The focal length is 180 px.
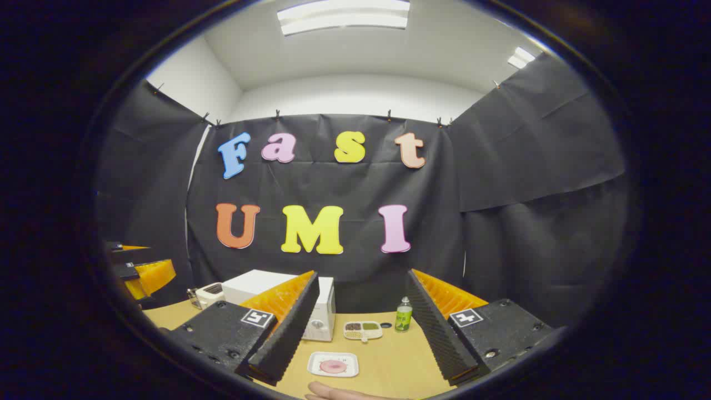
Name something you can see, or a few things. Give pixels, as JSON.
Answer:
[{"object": "food plate", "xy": [333, 364]}]

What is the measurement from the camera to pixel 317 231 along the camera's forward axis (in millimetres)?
955

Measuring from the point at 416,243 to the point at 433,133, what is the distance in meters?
0.874

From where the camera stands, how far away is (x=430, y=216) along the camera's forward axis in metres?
0.961

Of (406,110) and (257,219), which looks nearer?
(257,219)

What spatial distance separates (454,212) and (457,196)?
0.376 ft

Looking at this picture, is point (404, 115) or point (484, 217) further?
point (404, 115)

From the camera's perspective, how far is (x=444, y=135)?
3.639 feet

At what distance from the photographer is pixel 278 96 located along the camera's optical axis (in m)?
1.560

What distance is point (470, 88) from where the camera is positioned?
69.51 inches

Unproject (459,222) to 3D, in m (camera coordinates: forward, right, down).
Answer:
(0.921, 0.600, 0.127)

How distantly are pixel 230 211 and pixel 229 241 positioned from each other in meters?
0.213

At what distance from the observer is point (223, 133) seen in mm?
994

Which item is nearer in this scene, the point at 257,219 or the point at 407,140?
the point at 257,219

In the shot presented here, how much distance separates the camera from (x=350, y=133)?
3.554 ft

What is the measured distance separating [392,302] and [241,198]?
44.99 inches

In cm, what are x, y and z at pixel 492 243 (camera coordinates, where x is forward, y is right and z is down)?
(66.0, 65.4, 21.8)

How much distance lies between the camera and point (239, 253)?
0.868 m
